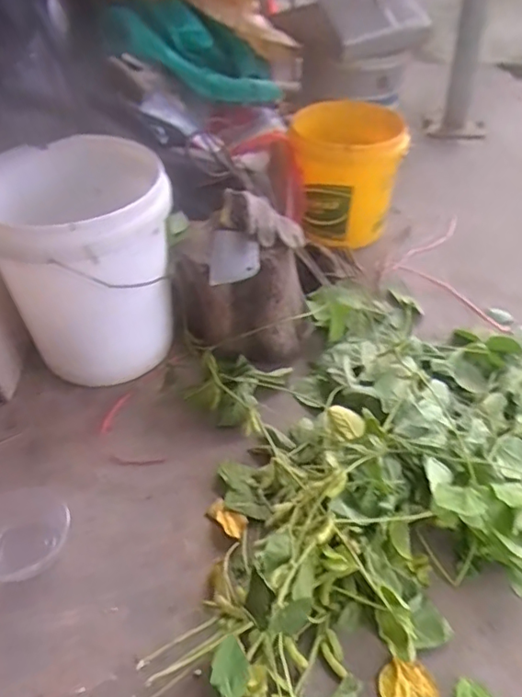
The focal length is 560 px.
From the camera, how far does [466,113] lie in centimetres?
183.5

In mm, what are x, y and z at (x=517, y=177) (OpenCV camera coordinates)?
(769, -510, 1662)

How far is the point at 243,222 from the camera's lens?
99.8 cm

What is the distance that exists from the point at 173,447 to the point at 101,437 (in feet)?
0.416

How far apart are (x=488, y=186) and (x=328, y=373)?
0.941 metres

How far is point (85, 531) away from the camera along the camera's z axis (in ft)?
2.788

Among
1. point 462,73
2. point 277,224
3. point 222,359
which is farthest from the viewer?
point 462,73

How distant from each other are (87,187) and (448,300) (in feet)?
2.572

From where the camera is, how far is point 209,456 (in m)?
0.940

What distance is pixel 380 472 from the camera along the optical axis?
0.815 m

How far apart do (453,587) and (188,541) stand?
388 mm

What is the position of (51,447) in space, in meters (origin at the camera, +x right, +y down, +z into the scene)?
(-0.357, 0.169, 0.948)

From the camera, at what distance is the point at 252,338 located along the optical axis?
1052 mm

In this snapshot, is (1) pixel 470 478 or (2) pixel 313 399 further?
(2) pixel 313 399

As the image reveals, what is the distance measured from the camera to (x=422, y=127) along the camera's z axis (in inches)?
74.09

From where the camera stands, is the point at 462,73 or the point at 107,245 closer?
the point at 107,245

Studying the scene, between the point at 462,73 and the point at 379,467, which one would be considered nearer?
the point at 379,467

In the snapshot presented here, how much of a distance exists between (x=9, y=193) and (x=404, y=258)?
87.2 centimetres

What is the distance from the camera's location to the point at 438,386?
1024 millimetres

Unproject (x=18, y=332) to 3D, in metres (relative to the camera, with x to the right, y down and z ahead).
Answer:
(-0.443, -0.029, 1.016)

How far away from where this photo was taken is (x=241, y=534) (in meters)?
0.828

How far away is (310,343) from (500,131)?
121.4cm

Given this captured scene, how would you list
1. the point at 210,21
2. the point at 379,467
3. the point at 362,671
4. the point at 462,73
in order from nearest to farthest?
the point at 362,671 → the point at 379,467 → the point at 210,21 → the point at 462,73
